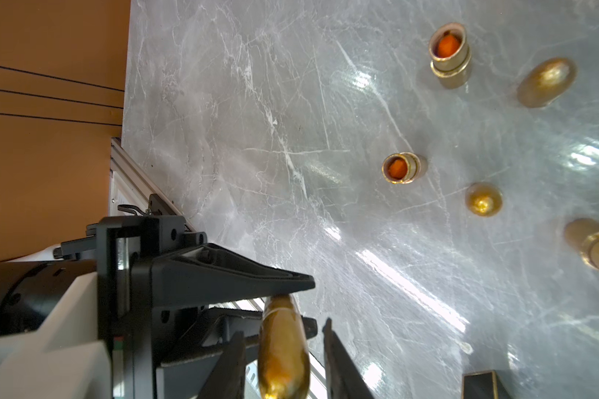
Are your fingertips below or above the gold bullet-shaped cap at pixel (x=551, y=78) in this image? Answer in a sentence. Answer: The fingertips appear below the gold bullet-shaped cap at pixel (x=551, y=78) in the image.
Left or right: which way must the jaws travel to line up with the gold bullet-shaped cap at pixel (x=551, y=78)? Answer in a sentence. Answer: To reach the gold bullet-shaped cap at pixel (x=551, y=78), the hand has to go right.
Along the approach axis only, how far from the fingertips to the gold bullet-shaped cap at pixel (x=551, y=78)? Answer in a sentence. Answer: The gripper's remaining advance to be level with the gold bullet-shaped cap at pixel (x=551, y=78) is 7 cm.
